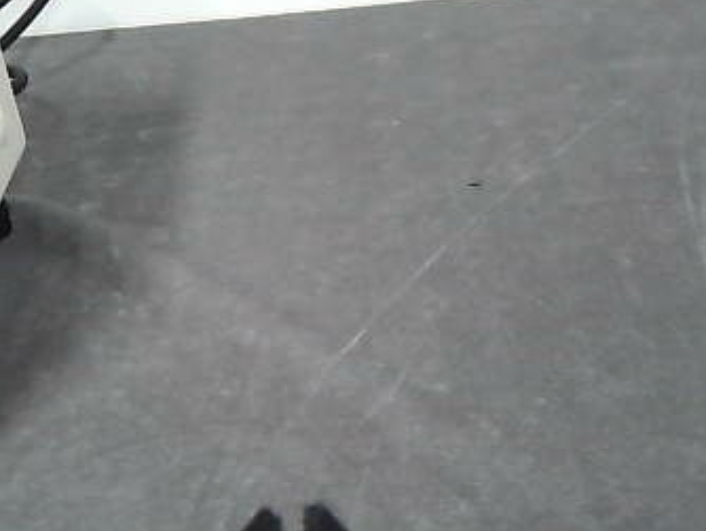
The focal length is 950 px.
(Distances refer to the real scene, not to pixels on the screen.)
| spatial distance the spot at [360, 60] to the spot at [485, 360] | 0.314 meters |
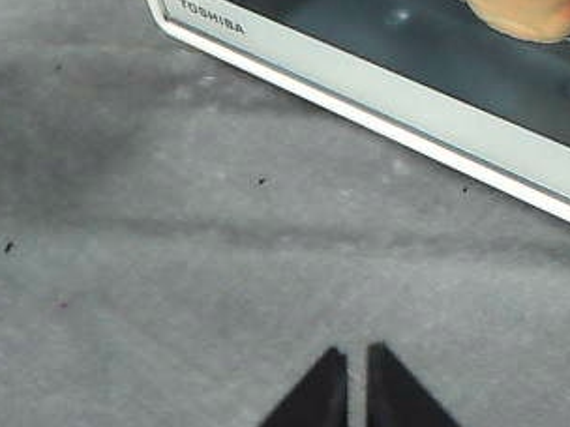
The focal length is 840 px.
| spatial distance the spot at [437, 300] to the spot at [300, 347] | 0.062 meters |
